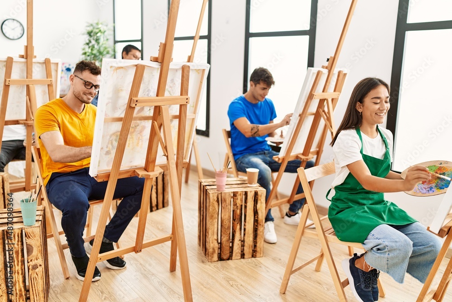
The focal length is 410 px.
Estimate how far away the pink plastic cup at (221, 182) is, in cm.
263.5
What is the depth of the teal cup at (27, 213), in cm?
190.3
